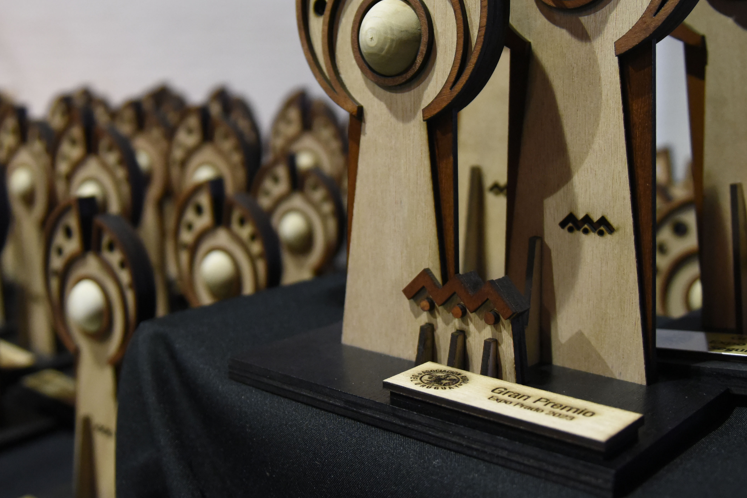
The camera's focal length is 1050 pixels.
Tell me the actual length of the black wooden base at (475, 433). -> 22.6cm
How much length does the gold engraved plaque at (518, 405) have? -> 11.5cm
